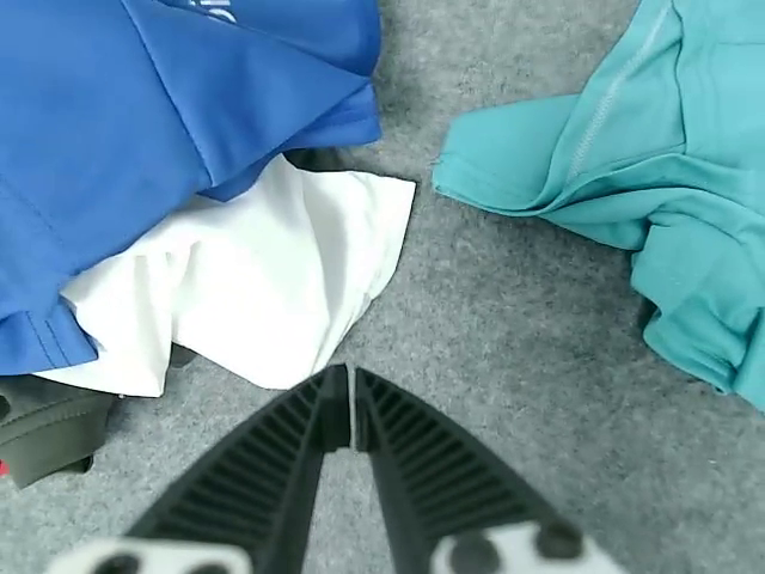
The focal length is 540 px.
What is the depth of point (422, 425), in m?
0.108
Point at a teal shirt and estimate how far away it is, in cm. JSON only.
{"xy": [669, 179], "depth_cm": 27.3}
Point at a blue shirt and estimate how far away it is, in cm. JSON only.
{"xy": [145, 120], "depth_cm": 17.1}
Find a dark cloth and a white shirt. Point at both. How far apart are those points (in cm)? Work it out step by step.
Dark cloth: at (48, 413), depth ≈ 22.5 cm
White shirt: at (264, 288), depth ≈ 22.2 cm
Offset across the image ≈ 10.4 cm
Depth offset = 22.5 - 22.2 = 0.3 cm
Total distance = √(offset across the image² + depth offset²) = √(10.4² + 0.3²) = 10.4 cm
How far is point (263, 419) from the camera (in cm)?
11.0
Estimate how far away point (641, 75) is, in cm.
29.7
